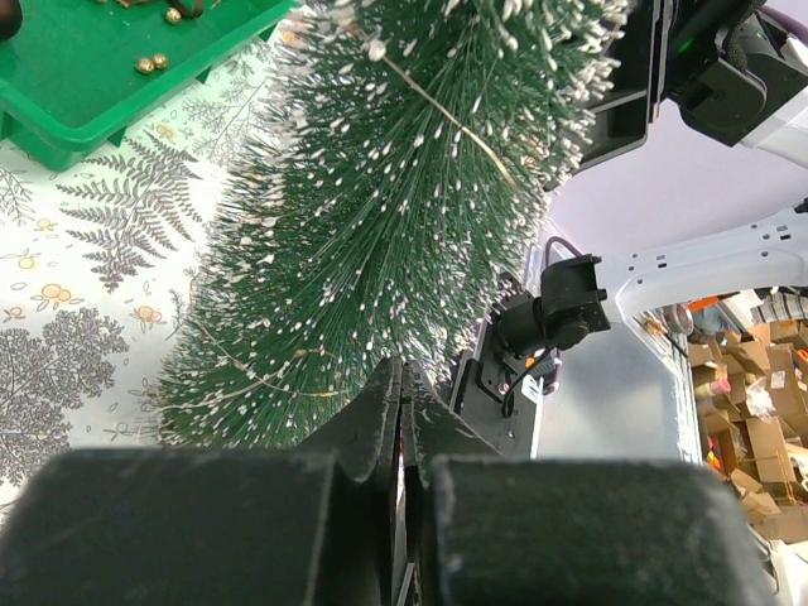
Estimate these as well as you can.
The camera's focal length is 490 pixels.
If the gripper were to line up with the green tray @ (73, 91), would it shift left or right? left
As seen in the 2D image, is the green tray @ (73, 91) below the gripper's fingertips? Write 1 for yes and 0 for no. 0
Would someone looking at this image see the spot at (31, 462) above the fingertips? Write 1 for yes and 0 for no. 0
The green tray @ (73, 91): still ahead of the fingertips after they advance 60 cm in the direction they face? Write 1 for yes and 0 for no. 0
